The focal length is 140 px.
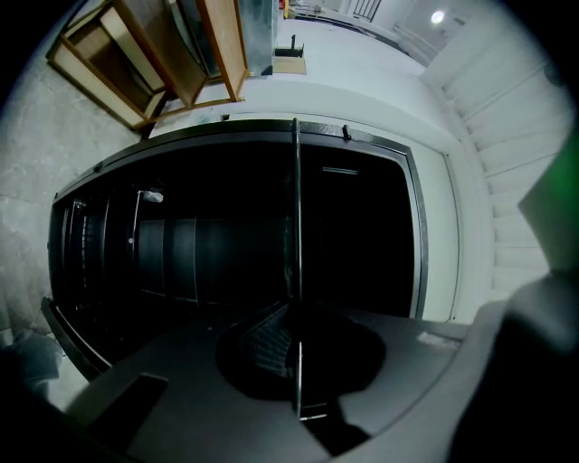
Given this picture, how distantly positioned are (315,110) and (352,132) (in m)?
0.940

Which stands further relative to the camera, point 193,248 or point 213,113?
point 213,113

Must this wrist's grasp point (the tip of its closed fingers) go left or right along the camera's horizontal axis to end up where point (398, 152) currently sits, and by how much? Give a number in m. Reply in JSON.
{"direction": "right", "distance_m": 0.135}

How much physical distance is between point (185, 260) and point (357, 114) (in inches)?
50.30

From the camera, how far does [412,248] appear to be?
0.128 m

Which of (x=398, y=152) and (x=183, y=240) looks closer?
(x=398, y=152)

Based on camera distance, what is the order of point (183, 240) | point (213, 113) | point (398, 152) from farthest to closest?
point (213, 113)
point (183, 240)
point (398, 152)

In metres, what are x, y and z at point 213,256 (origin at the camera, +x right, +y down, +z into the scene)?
(-0.236, 0.079, 0.384)

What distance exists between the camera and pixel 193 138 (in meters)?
0.114

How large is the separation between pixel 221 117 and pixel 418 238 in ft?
3.626

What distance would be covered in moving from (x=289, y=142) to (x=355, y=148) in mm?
74

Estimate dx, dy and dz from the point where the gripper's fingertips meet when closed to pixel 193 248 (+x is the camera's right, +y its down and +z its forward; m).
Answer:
(-0.318, 0.002, 0.269)

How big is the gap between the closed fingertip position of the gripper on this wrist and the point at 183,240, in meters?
0.448

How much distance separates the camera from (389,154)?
0.445ft

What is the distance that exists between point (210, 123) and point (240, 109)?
94.4 centimetres

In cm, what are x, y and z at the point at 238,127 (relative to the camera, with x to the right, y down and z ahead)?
(-5.5, -10.9, 11.9)

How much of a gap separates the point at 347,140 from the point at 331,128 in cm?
2.3

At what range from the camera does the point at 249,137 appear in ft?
0.392

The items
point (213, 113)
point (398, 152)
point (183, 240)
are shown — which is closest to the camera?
point (398, 152)

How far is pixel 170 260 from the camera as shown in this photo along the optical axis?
14.40 inches

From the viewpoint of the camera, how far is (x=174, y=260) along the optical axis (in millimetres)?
368

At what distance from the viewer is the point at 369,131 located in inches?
31.24

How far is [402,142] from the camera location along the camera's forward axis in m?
0.824

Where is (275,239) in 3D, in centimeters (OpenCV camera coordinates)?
(-4.5, 2.5, 40.0)

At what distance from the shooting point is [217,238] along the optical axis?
0.390 meters
